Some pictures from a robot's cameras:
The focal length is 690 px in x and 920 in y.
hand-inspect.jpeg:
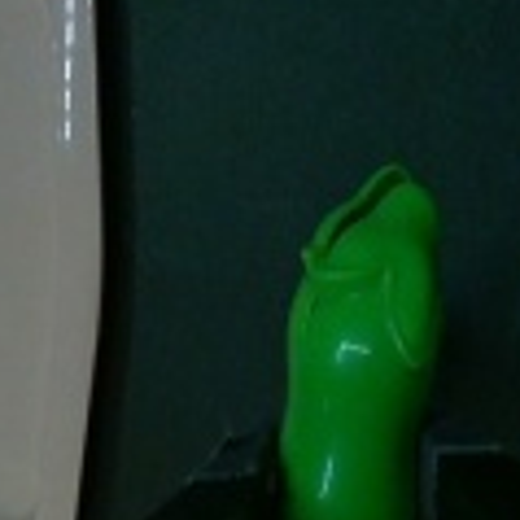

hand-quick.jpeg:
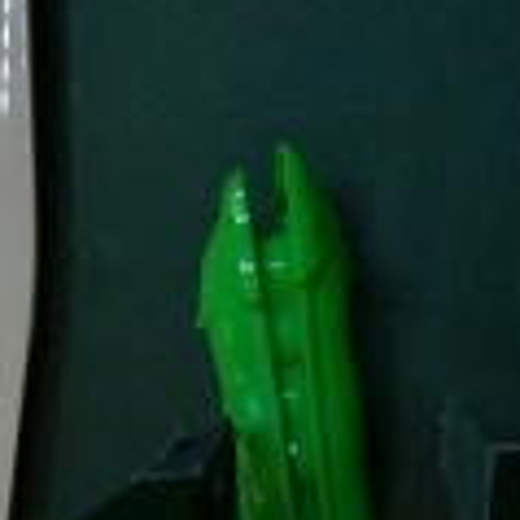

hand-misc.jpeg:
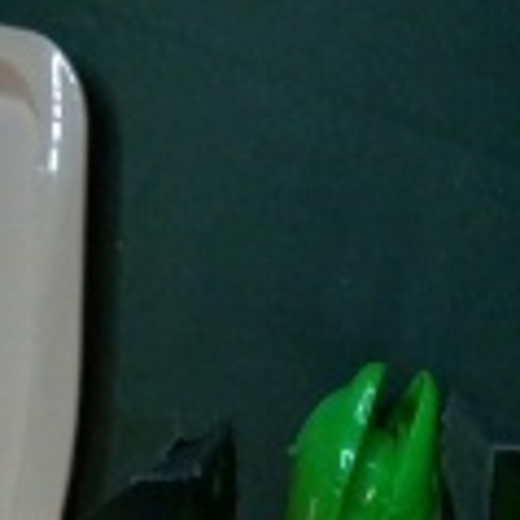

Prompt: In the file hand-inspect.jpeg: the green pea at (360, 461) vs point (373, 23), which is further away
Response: Point (373, 23)

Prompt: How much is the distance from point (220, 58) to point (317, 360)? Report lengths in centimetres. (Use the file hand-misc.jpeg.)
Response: 6.2 cm

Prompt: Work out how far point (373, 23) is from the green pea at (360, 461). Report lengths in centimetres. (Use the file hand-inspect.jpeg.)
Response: 9.3 cm

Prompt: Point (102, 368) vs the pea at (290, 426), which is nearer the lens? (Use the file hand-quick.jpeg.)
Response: The pea at (290, 426)

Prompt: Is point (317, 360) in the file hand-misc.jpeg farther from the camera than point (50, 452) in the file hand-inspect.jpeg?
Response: No

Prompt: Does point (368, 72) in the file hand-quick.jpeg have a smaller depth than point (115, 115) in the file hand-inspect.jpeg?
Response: Yes

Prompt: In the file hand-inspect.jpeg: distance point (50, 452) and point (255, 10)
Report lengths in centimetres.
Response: 11.1 cm

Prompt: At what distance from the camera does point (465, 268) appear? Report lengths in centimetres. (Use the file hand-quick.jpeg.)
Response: 15.2 cm

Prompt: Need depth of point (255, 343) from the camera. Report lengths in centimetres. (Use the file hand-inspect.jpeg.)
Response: 18.7 cm

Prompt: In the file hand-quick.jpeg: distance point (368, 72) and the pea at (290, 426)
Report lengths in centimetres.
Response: 6.4 cm

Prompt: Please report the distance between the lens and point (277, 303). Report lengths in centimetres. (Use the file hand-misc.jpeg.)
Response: 17.2 cm

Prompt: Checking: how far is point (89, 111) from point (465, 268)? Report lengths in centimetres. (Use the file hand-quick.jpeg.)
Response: 10.0 cm

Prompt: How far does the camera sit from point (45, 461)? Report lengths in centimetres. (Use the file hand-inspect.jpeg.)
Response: 20.5 cm

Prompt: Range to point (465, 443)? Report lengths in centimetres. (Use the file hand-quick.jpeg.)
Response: 12.7 cm

